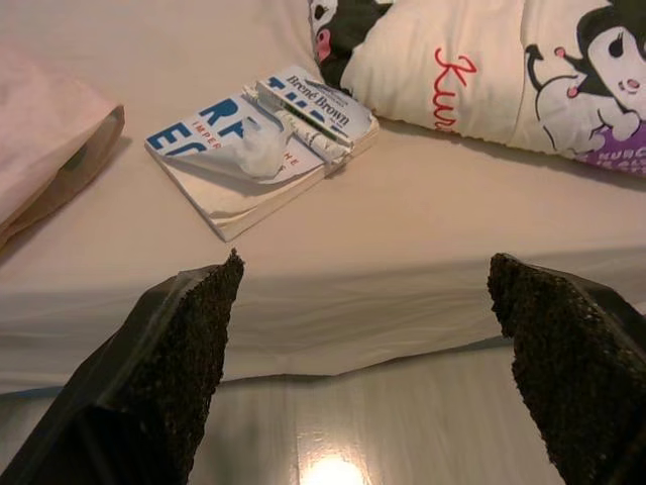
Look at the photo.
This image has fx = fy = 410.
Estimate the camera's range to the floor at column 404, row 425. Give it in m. 0.715 m, roughly.
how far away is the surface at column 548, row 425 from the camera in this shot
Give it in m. That's 0.079 m.
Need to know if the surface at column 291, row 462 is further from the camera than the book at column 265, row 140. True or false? True.
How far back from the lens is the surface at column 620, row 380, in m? Around 0.061 m.
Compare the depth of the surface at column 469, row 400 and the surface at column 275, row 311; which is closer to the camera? Should be the surface at column 275, row 311.
